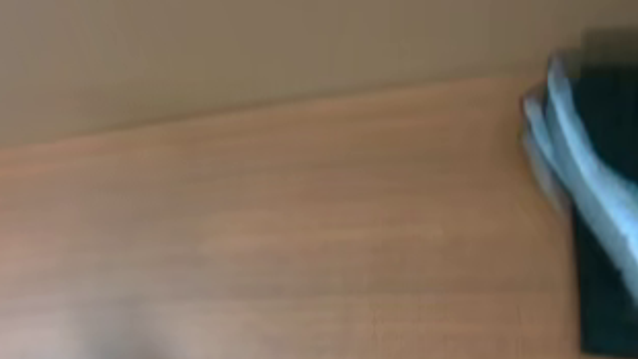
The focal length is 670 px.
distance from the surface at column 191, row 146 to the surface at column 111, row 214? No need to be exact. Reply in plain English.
About 11 cm apart.

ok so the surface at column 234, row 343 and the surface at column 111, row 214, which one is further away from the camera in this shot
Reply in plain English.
The surface at column 111, row 214 is further.

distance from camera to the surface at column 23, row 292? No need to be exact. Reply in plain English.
About 64 cm from the camera.

